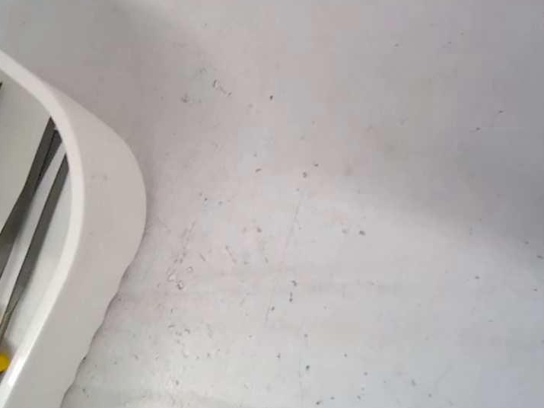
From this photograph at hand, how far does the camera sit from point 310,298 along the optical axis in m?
0.216

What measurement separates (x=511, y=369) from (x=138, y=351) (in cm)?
15.4

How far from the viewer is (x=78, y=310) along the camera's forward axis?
20.3cm

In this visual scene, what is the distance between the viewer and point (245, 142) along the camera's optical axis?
229 mm

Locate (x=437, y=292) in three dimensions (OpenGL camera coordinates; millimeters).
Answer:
(60, -30, -201)

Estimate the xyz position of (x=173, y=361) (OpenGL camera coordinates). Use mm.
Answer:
(-46, -66, -235)

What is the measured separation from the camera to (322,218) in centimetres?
21.7

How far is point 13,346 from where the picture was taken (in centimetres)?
26.2

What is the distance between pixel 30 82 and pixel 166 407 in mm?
145

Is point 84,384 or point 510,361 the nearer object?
point 510,361

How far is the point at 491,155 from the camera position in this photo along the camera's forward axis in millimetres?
198

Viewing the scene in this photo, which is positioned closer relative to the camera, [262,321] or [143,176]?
[262,321]

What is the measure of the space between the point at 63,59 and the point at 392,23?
17.2cm

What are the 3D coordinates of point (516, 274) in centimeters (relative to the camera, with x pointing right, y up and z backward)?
(8.6, -2.3, -19.4)

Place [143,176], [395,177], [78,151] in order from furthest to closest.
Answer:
1. [143,176]
2. [395,177]
3. [78,151]

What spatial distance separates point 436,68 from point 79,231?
0.148 metres

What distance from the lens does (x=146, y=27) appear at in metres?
0.250

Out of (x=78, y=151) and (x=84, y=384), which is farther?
(x=84, y=384)

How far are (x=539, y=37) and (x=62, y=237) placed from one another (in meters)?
0.227

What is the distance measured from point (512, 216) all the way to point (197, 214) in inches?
5.00

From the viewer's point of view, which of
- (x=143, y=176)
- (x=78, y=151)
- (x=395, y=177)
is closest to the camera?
(x=78, y=151)

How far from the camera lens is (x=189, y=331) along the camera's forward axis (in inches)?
9.15

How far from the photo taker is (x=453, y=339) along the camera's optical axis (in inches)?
7.83
